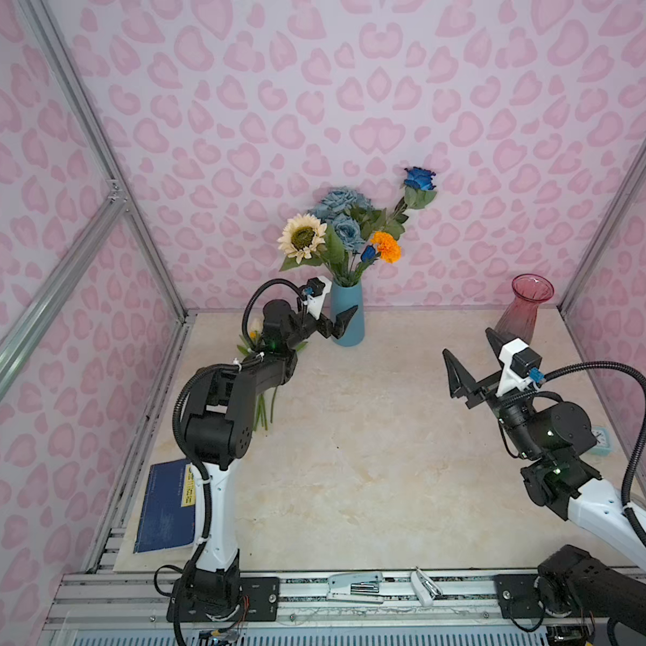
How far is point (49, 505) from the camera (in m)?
0.74
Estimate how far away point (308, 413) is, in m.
1.02
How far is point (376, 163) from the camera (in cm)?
93.0
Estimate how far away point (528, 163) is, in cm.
93.6
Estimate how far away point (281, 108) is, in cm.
84.0
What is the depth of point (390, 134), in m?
0.88
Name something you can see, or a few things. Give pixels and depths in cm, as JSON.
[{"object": "aluminium base rail", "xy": [436, 609], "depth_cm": 73.9}]
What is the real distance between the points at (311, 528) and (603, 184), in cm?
104.0
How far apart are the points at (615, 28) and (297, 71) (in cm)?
59.4
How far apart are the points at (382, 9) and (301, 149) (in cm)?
29.7
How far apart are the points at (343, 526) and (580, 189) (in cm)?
95.9
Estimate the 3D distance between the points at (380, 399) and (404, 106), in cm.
67.1
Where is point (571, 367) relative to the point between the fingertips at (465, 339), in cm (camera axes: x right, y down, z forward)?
9.7, 3.8, -14.8
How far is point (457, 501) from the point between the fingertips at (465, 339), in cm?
40.1
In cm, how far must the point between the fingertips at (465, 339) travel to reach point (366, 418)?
40.5
